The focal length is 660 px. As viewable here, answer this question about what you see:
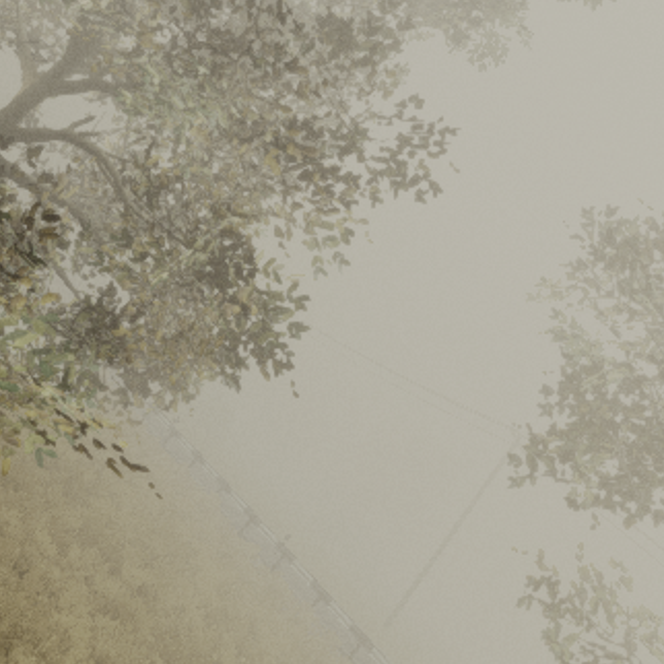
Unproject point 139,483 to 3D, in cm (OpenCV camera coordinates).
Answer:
(-543, 401, 1892)

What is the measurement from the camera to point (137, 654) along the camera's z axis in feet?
31.9

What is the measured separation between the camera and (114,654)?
9.35 metres

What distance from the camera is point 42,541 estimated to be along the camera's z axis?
10.2 meters

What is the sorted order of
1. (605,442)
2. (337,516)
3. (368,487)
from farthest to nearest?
(368,487) → (337,516) → (605,442)

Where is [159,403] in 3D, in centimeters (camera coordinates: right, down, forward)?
(-332, 125, 1271)

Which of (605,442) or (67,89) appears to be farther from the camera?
(605,442)

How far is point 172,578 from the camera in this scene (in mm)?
14192

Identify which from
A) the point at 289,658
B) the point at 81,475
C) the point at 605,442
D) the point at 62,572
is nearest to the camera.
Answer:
the point at 62,572

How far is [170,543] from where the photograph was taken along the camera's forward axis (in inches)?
636

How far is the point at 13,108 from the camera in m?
9.45

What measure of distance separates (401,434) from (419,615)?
17.7 meters

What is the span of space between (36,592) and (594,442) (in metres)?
8.41

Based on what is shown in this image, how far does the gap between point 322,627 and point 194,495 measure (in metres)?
5.97

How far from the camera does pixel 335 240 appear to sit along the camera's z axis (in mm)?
7626

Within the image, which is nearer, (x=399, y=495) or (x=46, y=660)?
(x=46, y=660)

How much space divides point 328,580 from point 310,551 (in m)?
5.07

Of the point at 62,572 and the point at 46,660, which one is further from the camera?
the point at 62,572

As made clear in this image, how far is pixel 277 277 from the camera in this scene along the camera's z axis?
23.0 ft

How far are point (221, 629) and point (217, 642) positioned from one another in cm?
115
